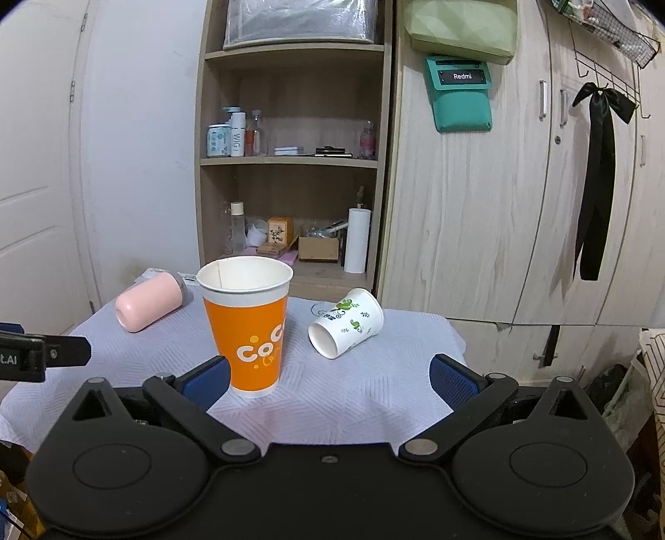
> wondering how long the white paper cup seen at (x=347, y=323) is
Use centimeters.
10.0
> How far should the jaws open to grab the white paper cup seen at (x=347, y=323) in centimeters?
5.7
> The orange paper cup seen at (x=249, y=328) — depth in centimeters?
26.7
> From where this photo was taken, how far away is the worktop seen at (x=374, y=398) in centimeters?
32.3
